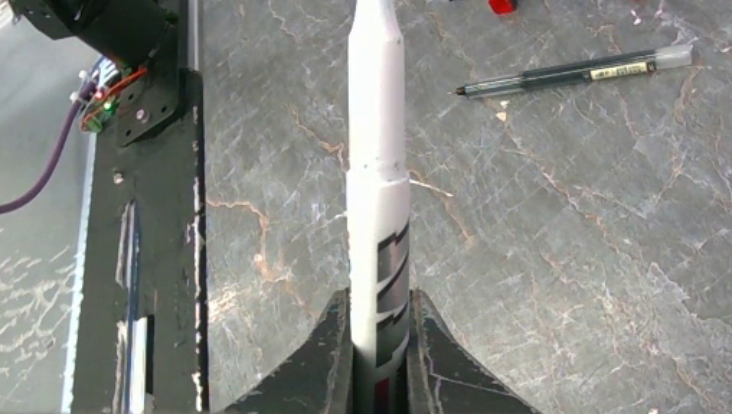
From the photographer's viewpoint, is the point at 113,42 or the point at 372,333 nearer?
the point at 372,333

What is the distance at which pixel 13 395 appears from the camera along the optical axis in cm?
45.7

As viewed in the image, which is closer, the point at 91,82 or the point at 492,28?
the point at 492,28

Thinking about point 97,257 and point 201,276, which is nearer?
point 201,276

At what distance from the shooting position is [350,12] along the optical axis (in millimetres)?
429

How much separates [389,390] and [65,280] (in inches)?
17.51

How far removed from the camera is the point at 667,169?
262 mm

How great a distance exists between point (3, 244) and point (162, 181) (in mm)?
203

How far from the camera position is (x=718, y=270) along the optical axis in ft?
0.768

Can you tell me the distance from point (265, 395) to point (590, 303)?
0.202 m

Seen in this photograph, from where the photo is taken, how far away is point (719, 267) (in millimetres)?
234

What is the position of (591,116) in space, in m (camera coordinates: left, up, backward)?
(-0.107, 0.043, -0.293)

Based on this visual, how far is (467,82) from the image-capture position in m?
0.339

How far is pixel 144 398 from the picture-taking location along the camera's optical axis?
38.2cm

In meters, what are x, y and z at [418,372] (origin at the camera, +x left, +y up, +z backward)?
(-0.008, -0.026, -0.096)

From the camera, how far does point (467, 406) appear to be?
0.080 metres

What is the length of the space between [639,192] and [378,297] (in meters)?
0.202

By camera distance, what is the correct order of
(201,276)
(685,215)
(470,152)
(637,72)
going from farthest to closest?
(201,276) > (470,152) > (637,72) > (685,215)

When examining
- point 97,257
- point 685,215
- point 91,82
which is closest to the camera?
point 685,215

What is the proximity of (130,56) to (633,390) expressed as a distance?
1.490 ft

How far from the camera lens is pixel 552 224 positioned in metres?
0.281

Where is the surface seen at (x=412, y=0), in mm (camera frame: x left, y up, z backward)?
(-30, 130, -399)

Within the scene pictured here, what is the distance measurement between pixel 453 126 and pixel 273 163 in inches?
5.10
